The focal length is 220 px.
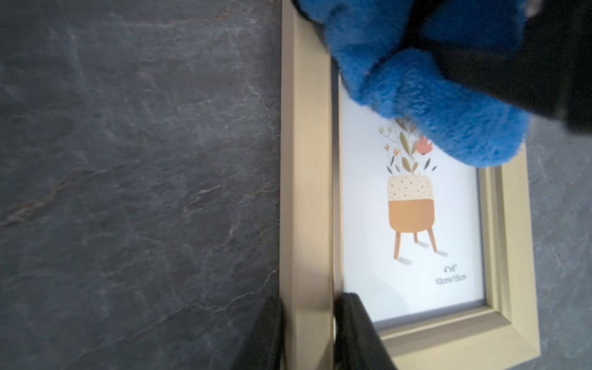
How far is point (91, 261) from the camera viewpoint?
0.081 meters

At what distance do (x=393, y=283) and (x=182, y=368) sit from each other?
96 mm

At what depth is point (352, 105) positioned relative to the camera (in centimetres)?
10.7

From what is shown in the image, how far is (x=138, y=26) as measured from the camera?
0.293 feet

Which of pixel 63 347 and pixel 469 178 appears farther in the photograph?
pixel 469 178

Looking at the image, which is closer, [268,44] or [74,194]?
[74,194]

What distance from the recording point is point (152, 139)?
8.7 centimetres

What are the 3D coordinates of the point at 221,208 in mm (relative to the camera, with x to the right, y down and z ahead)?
(-31, 9, 92)

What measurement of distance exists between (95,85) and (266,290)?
99mm

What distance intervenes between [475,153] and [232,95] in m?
0.099

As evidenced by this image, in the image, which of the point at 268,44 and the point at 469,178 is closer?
the point at 268,44

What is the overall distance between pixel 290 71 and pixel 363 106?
1.57 inches

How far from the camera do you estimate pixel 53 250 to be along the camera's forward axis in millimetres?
79

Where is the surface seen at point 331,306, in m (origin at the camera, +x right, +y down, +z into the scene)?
(0.014, 0.043, 0.084)

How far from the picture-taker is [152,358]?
84mm

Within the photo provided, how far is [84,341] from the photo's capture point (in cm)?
7.9

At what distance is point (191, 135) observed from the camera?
0.091 m

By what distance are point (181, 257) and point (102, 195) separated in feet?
0.114

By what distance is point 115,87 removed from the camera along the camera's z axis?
85 millimetres

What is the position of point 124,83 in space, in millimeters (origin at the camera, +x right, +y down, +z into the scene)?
(-66, -36, 86)

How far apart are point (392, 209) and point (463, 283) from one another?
6.4 cm
